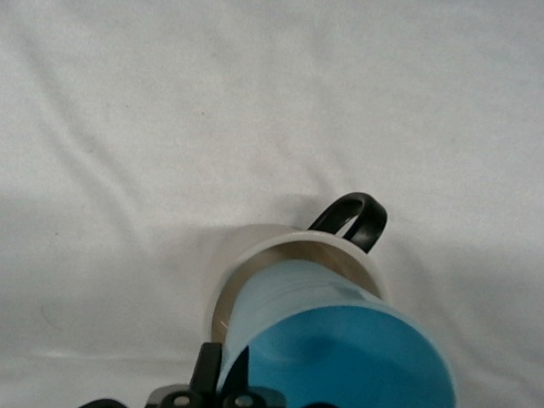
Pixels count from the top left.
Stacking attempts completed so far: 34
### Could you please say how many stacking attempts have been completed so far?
34 attempts

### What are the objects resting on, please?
A pale, slightly wrinkled cloth

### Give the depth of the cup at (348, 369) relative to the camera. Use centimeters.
approximately 19.6 centimeters

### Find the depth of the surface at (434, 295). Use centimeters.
approximately 31.0 centimeters

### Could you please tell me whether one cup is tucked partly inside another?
Yes, one cup is partly inside another.

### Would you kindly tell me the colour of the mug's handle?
Black

